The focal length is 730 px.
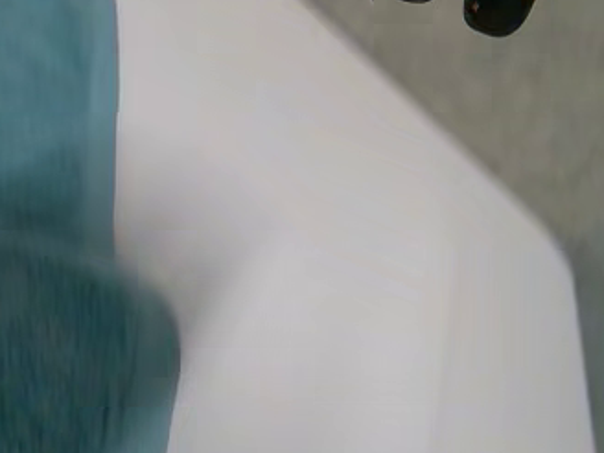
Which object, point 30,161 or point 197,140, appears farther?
point 197,140

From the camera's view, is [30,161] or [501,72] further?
[501,72]

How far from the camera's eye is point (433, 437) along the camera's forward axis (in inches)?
14.84

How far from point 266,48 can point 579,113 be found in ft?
0.956

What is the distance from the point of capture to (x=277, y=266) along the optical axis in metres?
0.371

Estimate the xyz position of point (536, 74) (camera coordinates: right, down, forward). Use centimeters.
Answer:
(19.8, -13.0, 64.9)

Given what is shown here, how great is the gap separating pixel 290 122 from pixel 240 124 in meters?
0.057

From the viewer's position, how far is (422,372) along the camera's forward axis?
40.5cm

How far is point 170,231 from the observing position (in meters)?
0.330

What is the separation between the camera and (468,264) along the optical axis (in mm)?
535

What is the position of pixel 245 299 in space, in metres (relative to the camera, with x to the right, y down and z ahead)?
(-0.027, 0.033, 0.338)

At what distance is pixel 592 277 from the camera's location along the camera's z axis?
72.7cm

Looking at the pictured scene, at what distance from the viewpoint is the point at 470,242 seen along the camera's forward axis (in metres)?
0.563

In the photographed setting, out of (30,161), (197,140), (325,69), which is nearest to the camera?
(30,161)

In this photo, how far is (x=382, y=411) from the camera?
35.9cm

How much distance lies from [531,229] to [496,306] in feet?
0.599

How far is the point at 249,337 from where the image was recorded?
1.064ft

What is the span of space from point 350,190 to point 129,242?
20.5cm

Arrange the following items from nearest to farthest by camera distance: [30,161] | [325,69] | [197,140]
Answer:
[30,161] → [197,140] → [325,69]

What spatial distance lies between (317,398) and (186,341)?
7.1 centimetres

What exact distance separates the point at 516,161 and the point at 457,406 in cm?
33.8

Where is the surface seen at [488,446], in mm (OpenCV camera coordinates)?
(97, 116, 409)

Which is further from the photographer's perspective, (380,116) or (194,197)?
(380,116)
